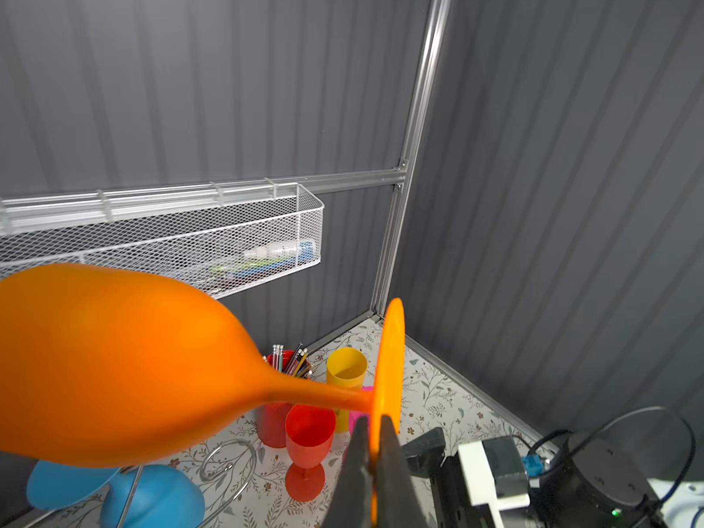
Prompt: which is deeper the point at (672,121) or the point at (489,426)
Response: the point at (489,426)

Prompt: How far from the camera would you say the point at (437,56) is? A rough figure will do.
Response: 71 cm

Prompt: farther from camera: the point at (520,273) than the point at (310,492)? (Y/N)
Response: Y

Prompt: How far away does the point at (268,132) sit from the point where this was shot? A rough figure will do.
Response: 53 cm

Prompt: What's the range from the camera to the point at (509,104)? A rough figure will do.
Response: 63 cm

